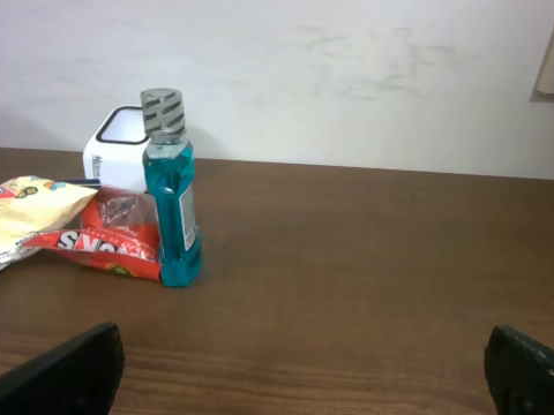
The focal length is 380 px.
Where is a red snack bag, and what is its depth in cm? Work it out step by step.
Position in the image: (114, 242)
Edge pixels: (90, 266), (104, 188)
Size in the image = √((104 - 90)² + (266 - 188)²) = 79 px
Real size ≈ 7.8 cm
Distance = focal length · real size / size in the image = 380 · 7.8 / 79 = 37.5 cm
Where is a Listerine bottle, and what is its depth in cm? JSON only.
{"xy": [169, 155], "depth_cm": 29.8}
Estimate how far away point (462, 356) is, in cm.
30.3
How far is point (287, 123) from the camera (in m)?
0.61
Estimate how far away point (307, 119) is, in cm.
60.2
